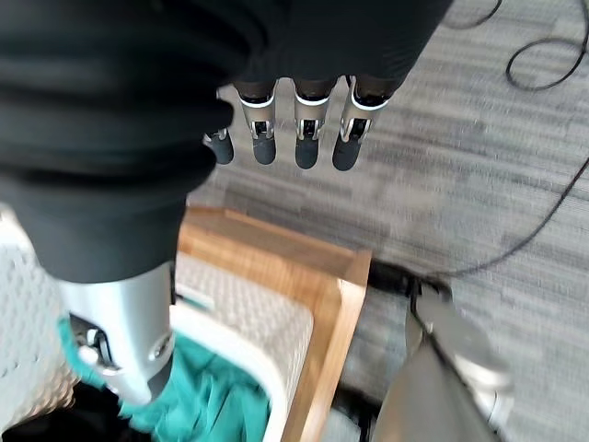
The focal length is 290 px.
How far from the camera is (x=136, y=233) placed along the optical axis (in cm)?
6.3

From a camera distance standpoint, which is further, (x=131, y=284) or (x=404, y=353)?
(x=404, y=353)

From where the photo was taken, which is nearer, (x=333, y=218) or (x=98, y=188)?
(x=98, y=188)

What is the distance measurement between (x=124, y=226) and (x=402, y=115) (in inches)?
28.61

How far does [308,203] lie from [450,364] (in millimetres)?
509

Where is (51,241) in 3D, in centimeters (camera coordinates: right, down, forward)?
(-4.6, 0.1, 5.9)

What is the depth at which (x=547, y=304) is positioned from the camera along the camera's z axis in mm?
580

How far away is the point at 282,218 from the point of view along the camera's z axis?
77.7 cm

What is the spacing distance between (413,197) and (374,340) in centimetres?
34.2

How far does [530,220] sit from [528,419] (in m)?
0.407

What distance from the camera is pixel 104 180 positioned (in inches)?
2.09

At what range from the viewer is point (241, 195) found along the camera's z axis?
822mm

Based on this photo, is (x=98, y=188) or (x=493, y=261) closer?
(x=98, y=188)

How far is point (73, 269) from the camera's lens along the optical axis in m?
0.062

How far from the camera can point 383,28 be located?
0.070m

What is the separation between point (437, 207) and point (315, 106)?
0.603 m

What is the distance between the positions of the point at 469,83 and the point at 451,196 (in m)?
0.238

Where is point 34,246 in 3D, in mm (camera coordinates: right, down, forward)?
(-52, 2, 62)

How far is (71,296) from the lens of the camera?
65 mm

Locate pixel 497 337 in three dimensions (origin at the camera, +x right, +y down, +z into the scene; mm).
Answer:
(452, 214, 610)

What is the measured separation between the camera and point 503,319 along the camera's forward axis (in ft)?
1.987
